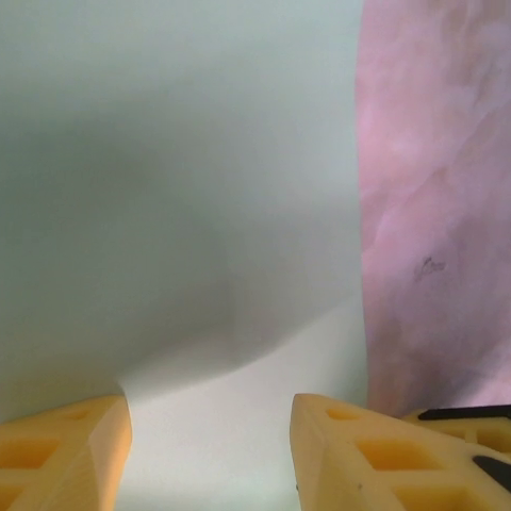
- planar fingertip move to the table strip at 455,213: 8 centimeters right, 3 centimeters up
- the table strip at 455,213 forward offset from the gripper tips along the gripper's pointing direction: 5 centimeters
